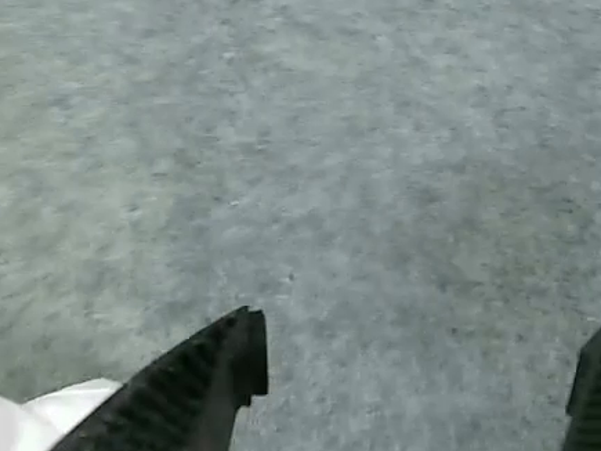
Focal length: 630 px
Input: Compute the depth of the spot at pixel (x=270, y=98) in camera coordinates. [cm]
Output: 27
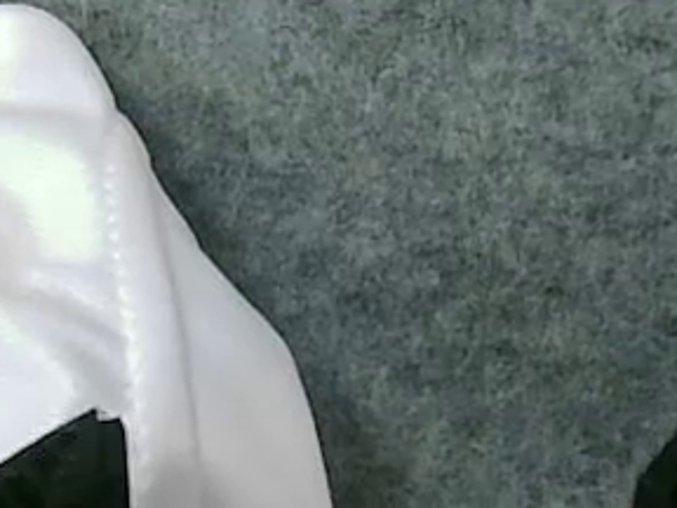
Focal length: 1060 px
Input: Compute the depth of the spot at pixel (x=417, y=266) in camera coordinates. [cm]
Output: 17
